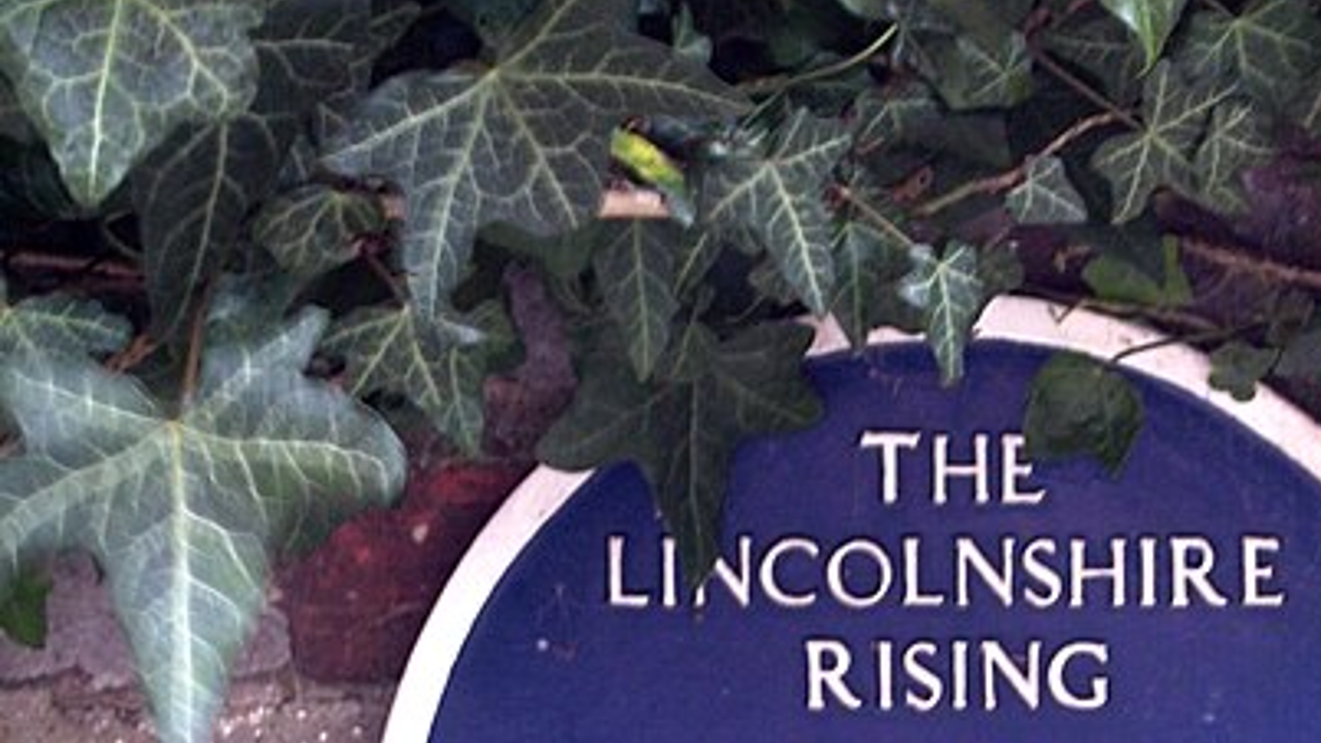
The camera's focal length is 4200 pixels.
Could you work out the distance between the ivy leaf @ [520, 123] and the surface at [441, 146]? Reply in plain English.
About 1.9 centimetres.

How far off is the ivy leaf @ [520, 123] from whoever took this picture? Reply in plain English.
Roughly 96.9 centimetres from the viewpoint.

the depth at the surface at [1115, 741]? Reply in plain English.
I'd say 111.6 centimetres.

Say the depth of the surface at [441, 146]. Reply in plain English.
I'd estimate 96.8 centimetres.

